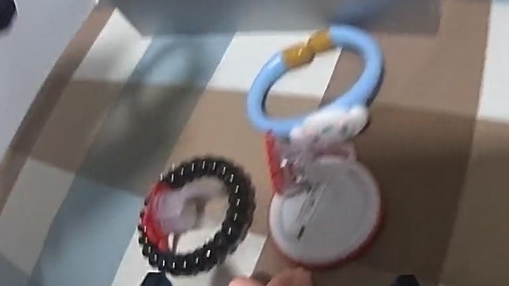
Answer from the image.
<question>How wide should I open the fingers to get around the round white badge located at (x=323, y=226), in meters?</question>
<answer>0.040</answer>
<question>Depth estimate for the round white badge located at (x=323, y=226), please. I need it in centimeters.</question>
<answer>14.1</answer>
